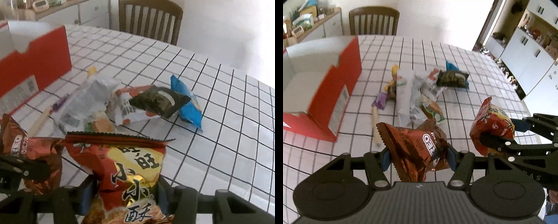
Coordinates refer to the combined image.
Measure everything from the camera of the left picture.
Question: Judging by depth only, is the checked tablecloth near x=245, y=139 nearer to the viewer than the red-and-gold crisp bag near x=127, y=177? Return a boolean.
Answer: False

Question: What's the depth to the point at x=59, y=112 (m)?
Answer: 0.240 meters

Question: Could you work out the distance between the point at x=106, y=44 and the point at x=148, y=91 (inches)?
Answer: 11.3 inches

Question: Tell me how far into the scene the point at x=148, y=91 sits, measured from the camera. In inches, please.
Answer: 10.3 inches

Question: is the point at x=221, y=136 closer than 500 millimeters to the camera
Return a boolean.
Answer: True

